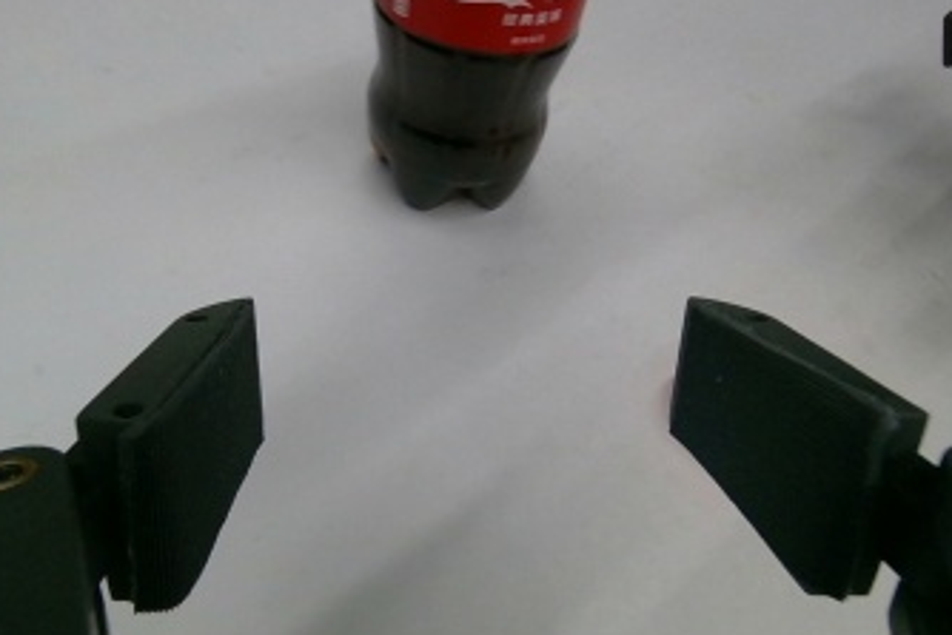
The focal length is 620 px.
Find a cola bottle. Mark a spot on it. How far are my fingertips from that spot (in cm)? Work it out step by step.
Where the fingertips would meet: at (480, 374), depth: about 11.4 cm
Cola bottle: at (471, 44), depth: about 16.4 cm
Ahead = object depth - fingertip depth = 16.4 - 11.4 = 5.0 cm
Right of the fingertips: about 0.2 cm
Down from the fingertips: about -8.5 cm
Distance = sqrt(ahead^2 + right^2 + down^2) = sqrt(5.0^2 + 0.2^2 + (-8.5)^2) = 9.9 cm
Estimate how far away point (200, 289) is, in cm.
19.4
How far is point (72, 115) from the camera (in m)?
0.231
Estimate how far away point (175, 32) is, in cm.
26.5
